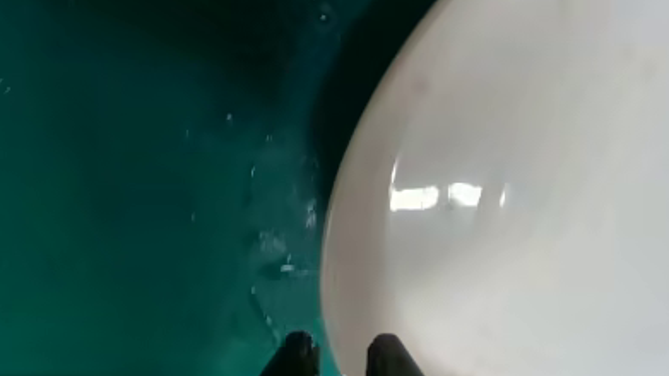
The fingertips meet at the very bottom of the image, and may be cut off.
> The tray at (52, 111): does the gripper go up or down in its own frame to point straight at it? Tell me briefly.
You'd move up.
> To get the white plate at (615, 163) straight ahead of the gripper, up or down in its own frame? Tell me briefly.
It's up.
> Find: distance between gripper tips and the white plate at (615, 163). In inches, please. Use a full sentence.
The white plate at (615, 163) is located 2.8 inches from the end effector's fingertips.
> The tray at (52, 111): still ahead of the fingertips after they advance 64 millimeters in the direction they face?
Nope
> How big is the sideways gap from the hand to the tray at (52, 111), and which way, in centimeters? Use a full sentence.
Taken left-right from the claw, the tray at (52, 111) is located 5.9 centimeters left.
